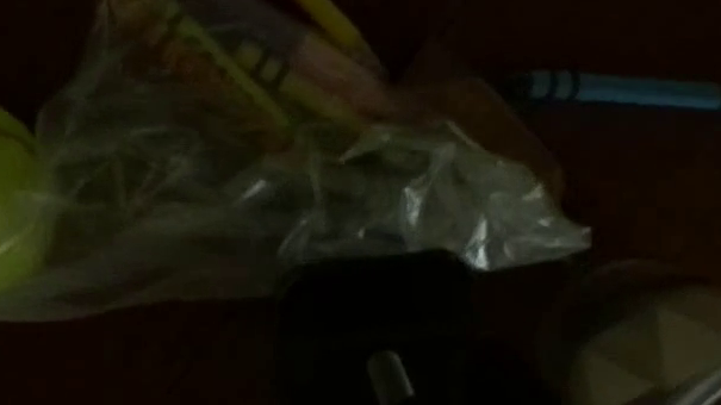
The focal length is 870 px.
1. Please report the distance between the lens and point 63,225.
21.0 cm
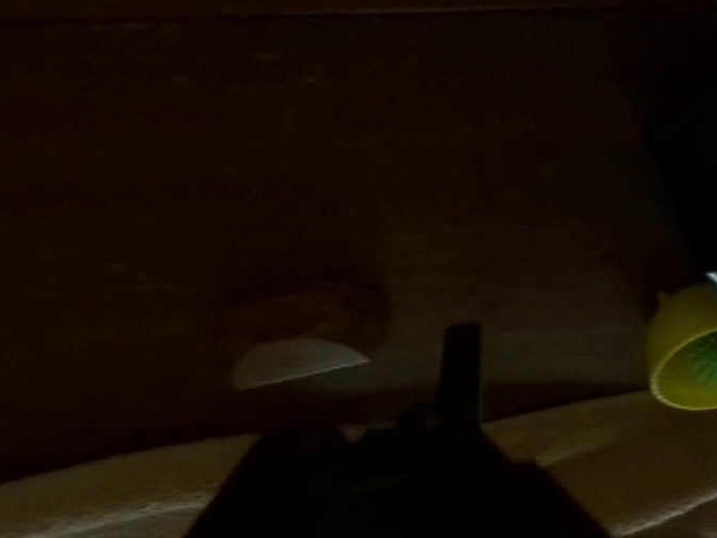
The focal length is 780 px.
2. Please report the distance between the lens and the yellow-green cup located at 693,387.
30.5 cm
